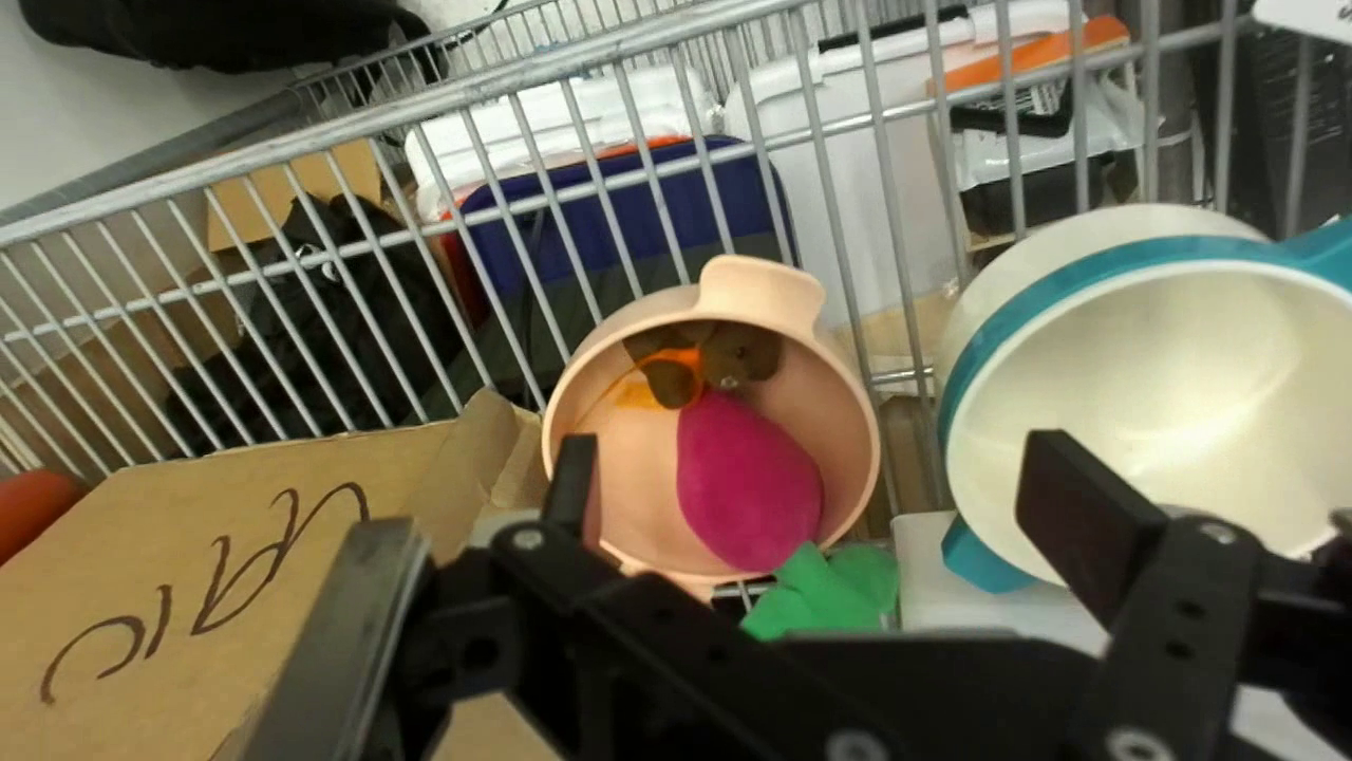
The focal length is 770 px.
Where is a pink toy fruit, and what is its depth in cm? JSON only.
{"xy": [748, 486], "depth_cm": 28.8}
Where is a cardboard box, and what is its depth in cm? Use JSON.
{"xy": [255, 571], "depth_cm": 29.0}
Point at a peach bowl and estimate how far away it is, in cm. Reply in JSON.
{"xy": [634, 476], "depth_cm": 31.2}
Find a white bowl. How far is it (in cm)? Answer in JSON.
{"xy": [1141, 358], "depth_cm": 26.9}
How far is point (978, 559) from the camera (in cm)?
27.2
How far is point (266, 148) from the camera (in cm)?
30.4
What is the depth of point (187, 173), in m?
0.31
